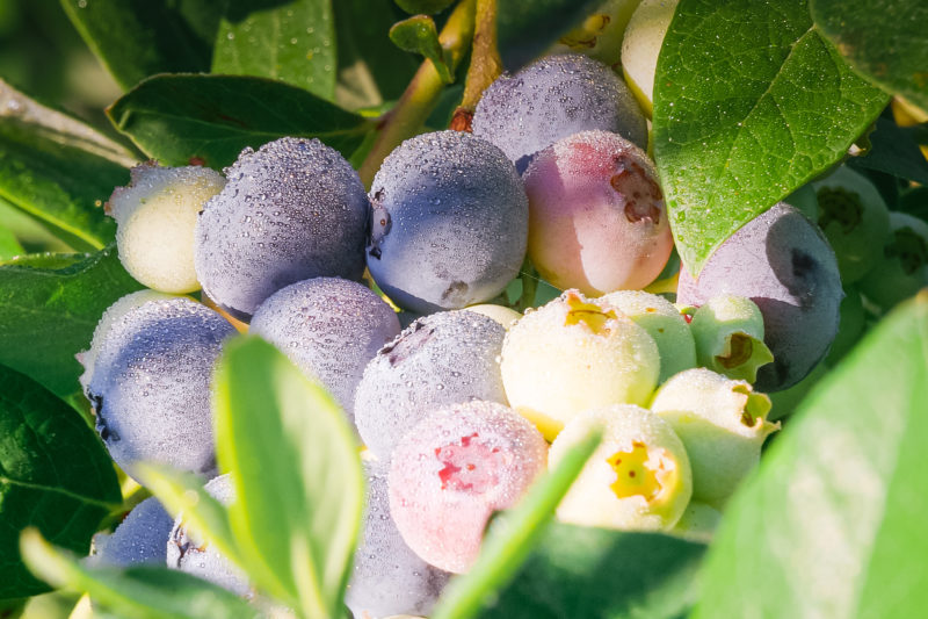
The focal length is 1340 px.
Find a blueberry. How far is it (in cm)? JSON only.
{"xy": [777, 288], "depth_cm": 12.2}
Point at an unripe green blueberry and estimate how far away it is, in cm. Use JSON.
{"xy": [575, 361], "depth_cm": 10.4}
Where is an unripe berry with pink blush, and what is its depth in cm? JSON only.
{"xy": [461, 477], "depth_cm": 10.1}
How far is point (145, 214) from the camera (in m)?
0.132
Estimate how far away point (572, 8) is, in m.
0.106
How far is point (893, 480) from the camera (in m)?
0.072
